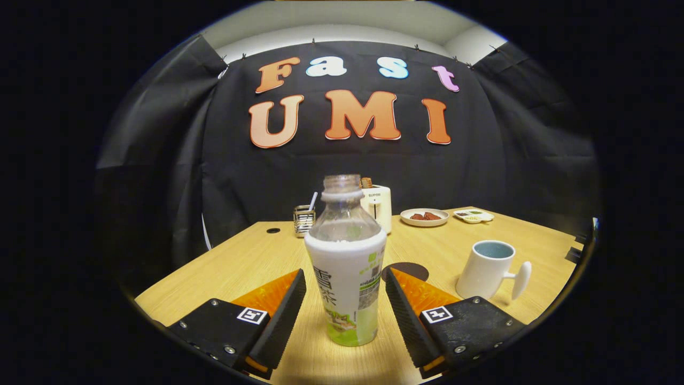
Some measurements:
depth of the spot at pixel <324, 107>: 28in
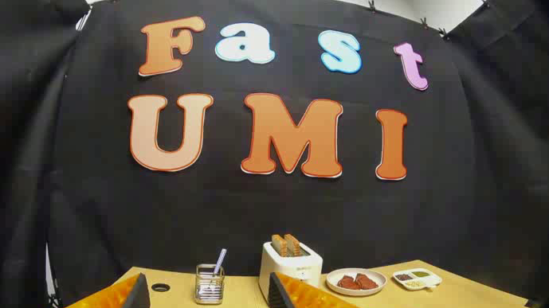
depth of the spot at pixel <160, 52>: 33in
